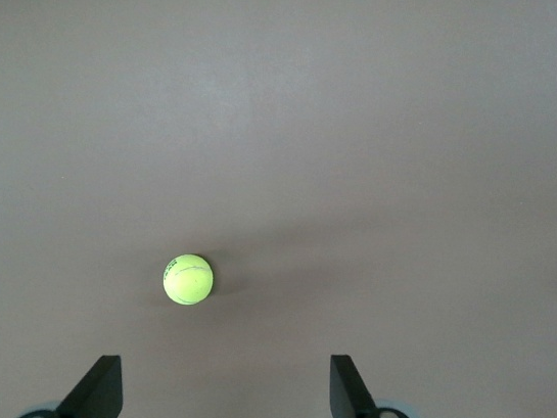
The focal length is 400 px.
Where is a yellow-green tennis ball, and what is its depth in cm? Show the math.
Pixel: (188, 273)
Opposite edges: (188, 254), (188, 304)
Apparent size = 304 − 254 = 50 px
Real size ≈ 6.3 cm
Distance = focal length × real size / apparent size = 400 × 6.3 / 50 = 50.4 cm
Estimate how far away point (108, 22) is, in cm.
50.4
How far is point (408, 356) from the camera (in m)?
0.597
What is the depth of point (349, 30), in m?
0.511
